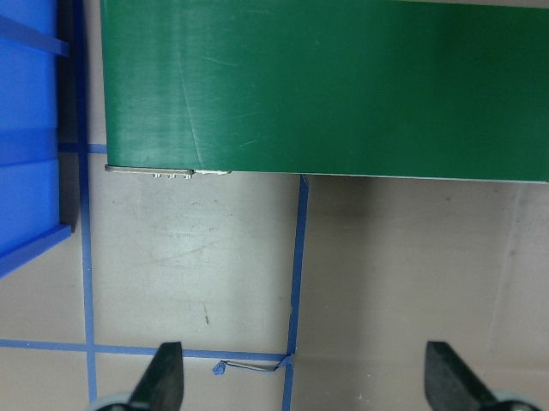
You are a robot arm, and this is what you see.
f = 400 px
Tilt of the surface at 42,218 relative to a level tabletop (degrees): 89
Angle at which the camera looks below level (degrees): 78
